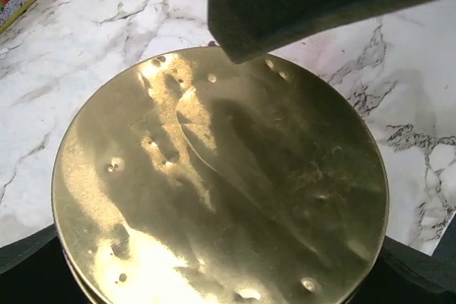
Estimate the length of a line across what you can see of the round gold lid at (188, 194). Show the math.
Physical span: about 7.9 cm
Edges: (53, 173), (384, 226)
Span in pixels = sqrt((384 - 53)^2 + (226 - 173)^2) = 335 px
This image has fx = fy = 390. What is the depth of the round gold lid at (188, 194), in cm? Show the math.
Depth = focal length * physical span / span in pixels = 390 * 7.9 / 335 = 9.2 cm
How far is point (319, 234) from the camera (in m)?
0.087
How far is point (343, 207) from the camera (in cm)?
9.0
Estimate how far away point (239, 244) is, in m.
0.085
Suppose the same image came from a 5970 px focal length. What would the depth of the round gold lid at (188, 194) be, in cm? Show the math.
Depth = focal length * physical span / span in pixels = 5970 * 7.9 / 335 = 140.8 cm
